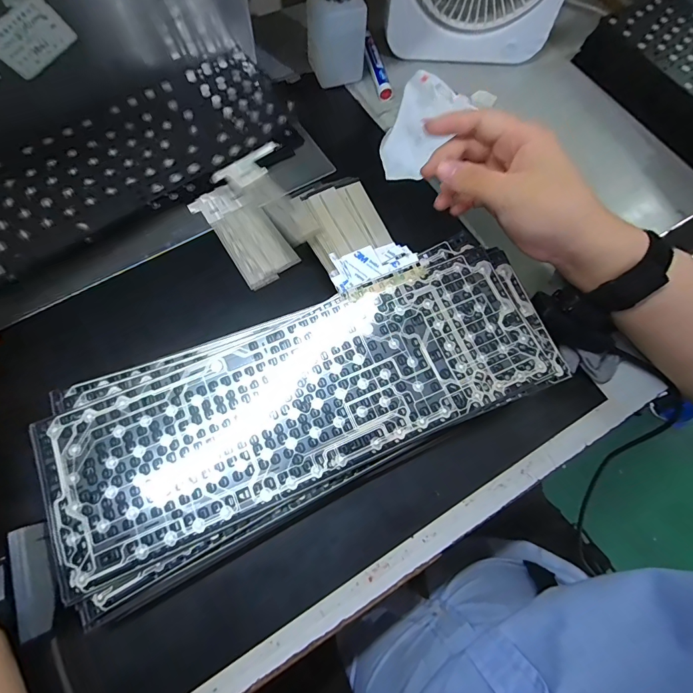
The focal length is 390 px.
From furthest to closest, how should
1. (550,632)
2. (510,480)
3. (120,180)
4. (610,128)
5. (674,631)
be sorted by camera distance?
(610,128) → (120,180) → (510,480) → (550,632) → (674,631)

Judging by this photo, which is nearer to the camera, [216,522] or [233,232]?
[216,522]

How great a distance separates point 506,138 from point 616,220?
102mm

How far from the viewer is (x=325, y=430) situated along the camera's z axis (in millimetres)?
285

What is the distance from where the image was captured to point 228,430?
0.926 feet

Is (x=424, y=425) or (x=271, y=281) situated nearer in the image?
(x=424, y=425)

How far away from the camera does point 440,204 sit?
0.32 metres

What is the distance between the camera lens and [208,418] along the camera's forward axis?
0.931 ft

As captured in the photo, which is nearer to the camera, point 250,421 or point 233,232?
point 250,421

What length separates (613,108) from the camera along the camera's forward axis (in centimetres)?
47.1

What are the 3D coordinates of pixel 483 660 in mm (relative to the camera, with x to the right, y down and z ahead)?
(96, 219, 270)

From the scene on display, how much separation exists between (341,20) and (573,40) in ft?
1.01

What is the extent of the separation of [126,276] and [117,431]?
0.512 ft

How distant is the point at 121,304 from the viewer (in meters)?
0.35

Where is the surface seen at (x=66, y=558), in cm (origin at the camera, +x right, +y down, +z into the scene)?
(-18.1, 13.7, 25.0)

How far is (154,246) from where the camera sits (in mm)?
368

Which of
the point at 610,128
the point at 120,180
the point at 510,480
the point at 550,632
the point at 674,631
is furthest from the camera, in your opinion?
the point at 610,128

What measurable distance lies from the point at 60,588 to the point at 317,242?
1.001 ft

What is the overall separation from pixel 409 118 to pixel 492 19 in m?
0.15

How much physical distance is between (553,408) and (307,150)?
0.36m

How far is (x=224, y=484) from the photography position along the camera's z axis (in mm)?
269

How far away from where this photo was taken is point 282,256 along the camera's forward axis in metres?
0.37

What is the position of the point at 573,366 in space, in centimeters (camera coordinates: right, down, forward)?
(20.4, 1.8, 34.8)
